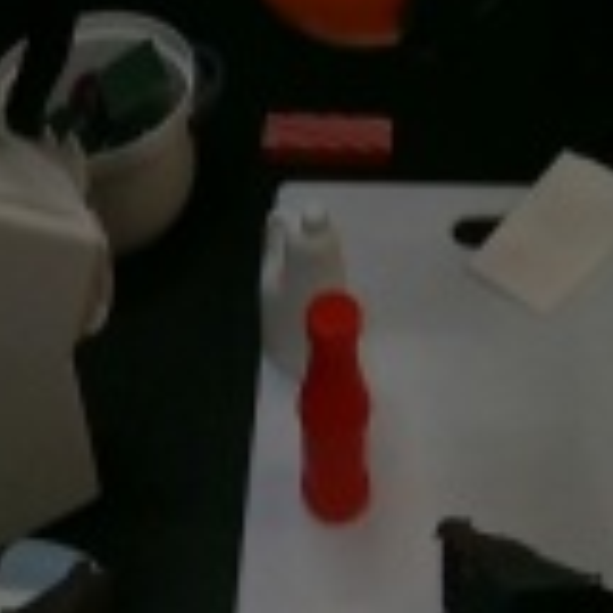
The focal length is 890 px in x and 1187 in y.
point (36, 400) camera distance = 0.353 m.
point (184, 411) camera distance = 0.406 m.
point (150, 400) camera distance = 0.411 m.
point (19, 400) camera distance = 0.349 m.
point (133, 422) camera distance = 0.402 m.
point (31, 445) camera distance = 0.359 m.
